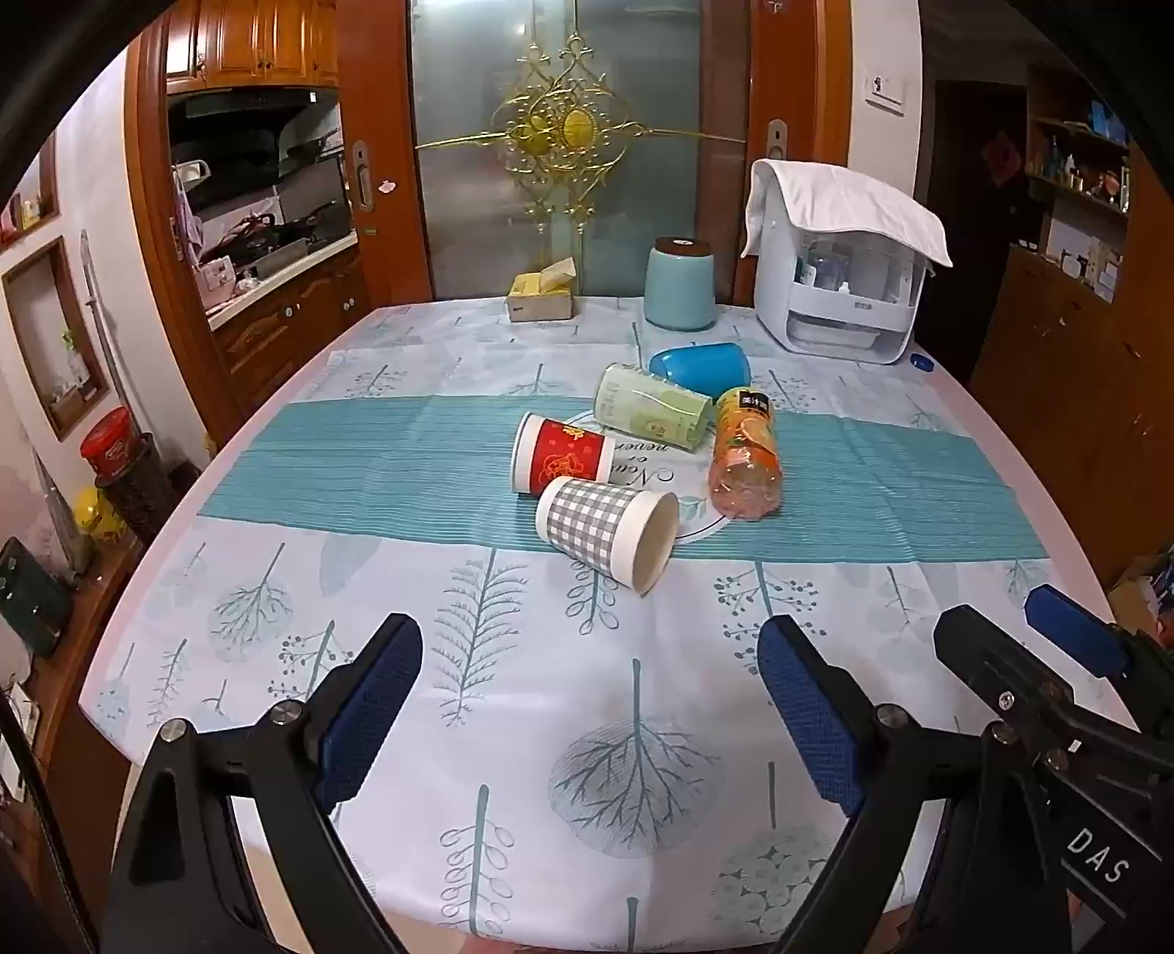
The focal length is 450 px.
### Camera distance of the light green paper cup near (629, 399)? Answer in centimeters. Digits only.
41.6

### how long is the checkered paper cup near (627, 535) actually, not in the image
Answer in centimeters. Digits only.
10.2

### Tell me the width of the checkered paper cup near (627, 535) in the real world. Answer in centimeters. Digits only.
5.7

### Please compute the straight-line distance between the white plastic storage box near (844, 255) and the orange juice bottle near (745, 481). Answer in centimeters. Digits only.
46.3

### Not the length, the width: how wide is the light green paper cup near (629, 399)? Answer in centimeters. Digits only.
5.9

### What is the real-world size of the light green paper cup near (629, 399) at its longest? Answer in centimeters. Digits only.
10.9

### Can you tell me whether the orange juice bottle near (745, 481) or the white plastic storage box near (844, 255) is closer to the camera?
orange juice bottle

